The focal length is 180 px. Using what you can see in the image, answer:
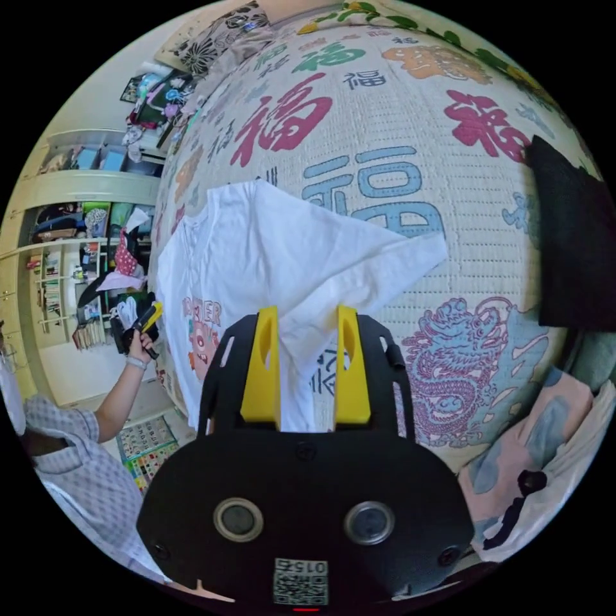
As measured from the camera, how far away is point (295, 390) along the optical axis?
0.660ft

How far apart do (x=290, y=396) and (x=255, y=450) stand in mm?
176

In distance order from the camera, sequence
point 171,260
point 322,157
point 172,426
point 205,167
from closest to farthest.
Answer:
point 322,157, point 205,167, point 171,260, point 172,426

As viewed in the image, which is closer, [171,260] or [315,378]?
[315,378]

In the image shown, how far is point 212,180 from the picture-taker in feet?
0.84

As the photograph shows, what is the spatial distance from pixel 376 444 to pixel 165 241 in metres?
0.64

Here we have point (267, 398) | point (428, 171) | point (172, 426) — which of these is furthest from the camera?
point (172, 426)

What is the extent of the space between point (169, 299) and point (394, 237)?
21.43 inches

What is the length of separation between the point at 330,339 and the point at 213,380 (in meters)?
0.11

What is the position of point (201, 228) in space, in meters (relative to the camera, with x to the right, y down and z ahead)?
(-0.197, -0.152, 0.275)

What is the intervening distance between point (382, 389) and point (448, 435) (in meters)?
0.14

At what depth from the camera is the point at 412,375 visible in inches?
5.25

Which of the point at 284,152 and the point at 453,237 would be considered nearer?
the point at 453,237

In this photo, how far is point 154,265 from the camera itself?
53.0 centimetres

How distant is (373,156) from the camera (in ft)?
0.40

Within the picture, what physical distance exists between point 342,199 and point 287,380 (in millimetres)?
200

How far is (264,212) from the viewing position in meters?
0.19

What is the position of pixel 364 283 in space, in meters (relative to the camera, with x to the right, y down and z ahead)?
(0.046, -0.024, 0.145)

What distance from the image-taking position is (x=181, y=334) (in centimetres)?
38.4

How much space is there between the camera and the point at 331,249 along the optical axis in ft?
0.51

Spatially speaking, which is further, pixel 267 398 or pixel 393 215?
pixel 393 215

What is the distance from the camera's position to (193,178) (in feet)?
1.01

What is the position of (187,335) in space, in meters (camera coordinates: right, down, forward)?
(-0.284, 0.055, 0.363)
